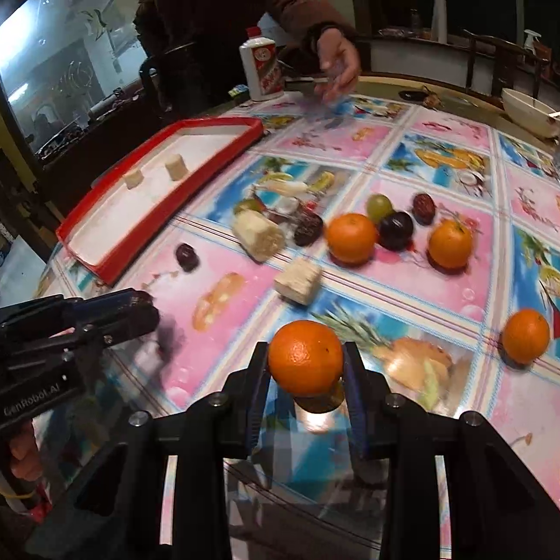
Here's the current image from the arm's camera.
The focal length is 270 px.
(1) To pick up the orange located at (306, 353), how wide is it across?
A) 0.143 m B) 0.014 m C) 0.030 m D) 0.066 m
Solution: C
(2) Do you think the tray located at (114, 220) or the rounder dark fruit located at (186, 255) is closer to the camera?
A) the rounder dark fruit B) the tray
Solution: A
(3) Estimate the camera's range to the orange located at (306, 353).
A) 0.100 m B) 0.039 m C) 0.025 m D) 0.063 m
Solution: A
(4) what is distance between the rounder dark fruit located at (186, 255) and the tray located at (114, 220)
A) 0.182 m B) 0.288 m
Solution: A
